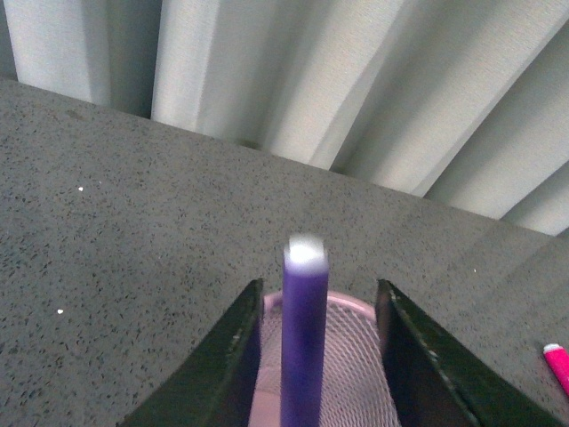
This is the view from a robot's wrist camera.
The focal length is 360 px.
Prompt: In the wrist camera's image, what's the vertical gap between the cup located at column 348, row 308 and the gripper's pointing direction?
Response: Down by 2.4cm.

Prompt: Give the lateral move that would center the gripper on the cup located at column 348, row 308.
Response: Right by 1.5cm.

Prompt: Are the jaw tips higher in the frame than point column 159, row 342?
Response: Yes.

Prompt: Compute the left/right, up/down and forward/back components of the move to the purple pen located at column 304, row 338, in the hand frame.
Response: Left by 0.3cm / down by 1.7cm / back by 0.2cm.

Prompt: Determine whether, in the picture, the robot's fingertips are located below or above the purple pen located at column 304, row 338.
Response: Above.

